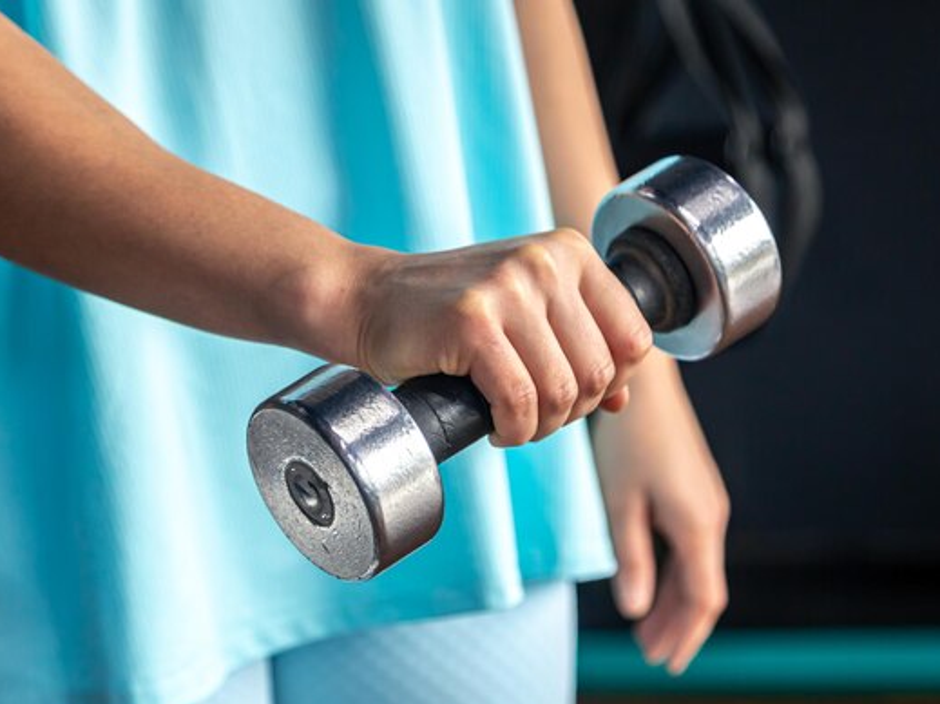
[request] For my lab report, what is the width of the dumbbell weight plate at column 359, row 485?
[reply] Somewhere near 5.9 centimeters.
